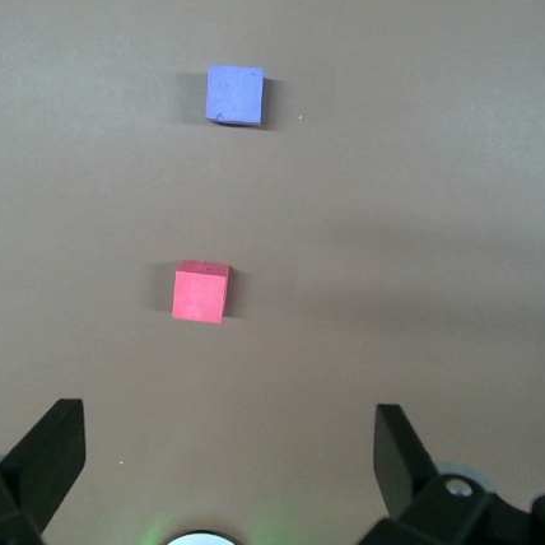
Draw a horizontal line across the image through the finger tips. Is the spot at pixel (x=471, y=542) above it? No.
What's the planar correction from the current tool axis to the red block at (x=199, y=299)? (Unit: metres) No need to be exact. The alignment correction needed for the red block at (x=199, y=299) in the tool frame is 0.06 metres to the left and 0.04 metres down.
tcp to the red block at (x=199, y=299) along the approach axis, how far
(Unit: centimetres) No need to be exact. The red block at (x=199, y=299): 43 centimetres.
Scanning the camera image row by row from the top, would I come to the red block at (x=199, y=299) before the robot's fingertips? Yes.
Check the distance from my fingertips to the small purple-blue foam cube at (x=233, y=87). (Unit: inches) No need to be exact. 18 inches away.
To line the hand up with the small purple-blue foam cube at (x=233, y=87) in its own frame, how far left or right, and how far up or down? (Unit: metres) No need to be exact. Aligning the claw with the small purple-blue foam cube at (x=233, y=87) in the gripper's frame takes 0.02 metres to the left and 0.20 metres up.
